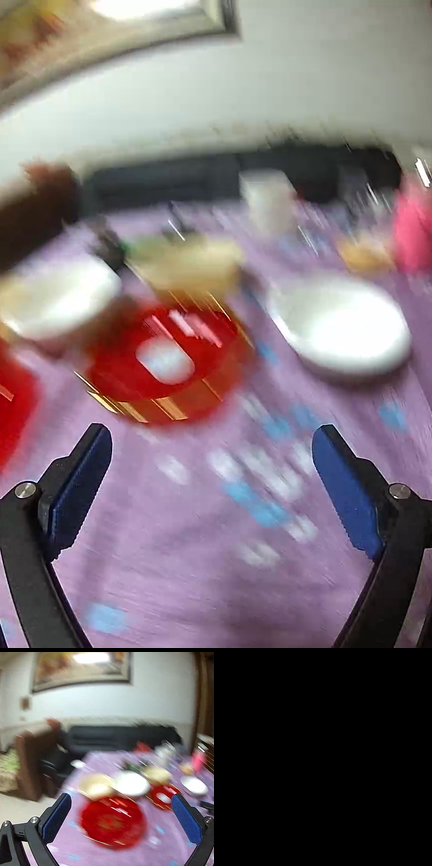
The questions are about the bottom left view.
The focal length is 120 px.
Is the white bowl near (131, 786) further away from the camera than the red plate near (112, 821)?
yes
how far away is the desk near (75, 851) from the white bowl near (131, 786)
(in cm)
37.9 cm
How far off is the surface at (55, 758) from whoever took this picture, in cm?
144.1 cm
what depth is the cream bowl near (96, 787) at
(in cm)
53.2 cm
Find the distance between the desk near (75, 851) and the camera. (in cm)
25.0 cm
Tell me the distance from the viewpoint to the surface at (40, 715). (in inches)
75.6 in
